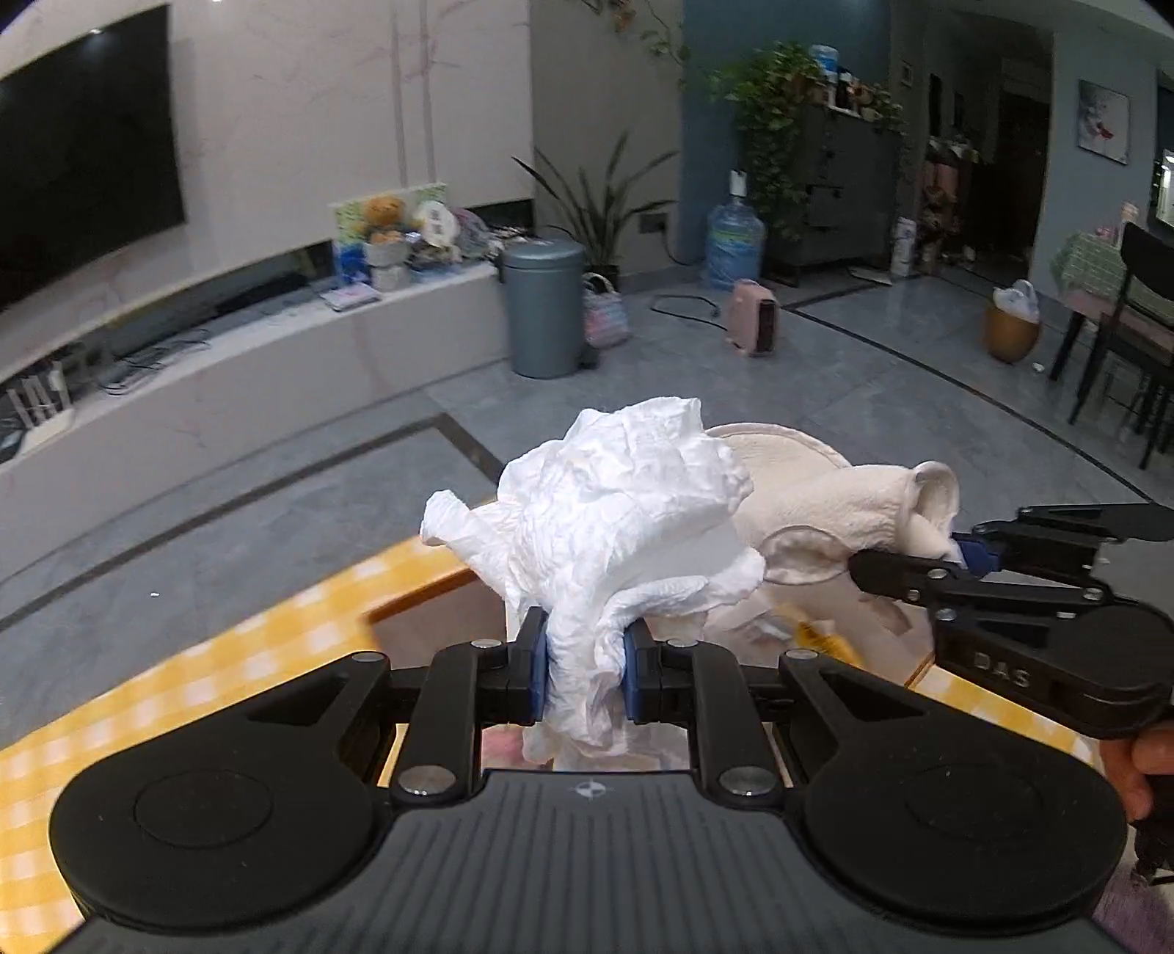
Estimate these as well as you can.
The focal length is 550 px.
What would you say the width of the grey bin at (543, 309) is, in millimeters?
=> Approx. 229 mm.
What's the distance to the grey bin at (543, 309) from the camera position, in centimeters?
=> Approx. 151.2 cm.
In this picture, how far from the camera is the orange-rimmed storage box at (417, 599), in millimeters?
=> Approx. 282 mm.
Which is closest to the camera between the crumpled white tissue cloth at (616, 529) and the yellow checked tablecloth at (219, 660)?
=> The crumpled white tissue cloth.
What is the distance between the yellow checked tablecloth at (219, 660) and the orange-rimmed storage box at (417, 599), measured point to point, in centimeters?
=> Approx. 24.0 cm.
